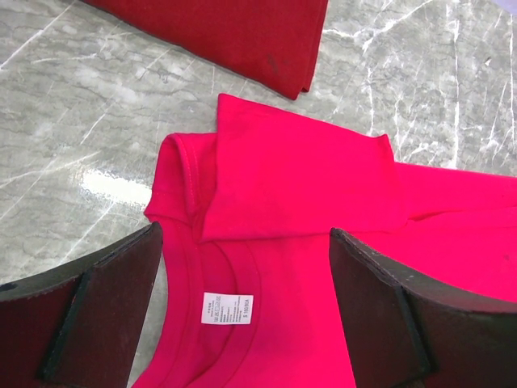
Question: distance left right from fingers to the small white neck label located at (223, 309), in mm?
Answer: left 23 mm

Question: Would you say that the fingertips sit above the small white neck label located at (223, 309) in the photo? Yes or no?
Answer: yes

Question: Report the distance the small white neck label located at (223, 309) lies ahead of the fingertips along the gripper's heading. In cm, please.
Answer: roughly 1.3 cm

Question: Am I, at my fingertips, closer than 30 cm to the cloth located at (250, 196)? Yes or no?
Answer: yes

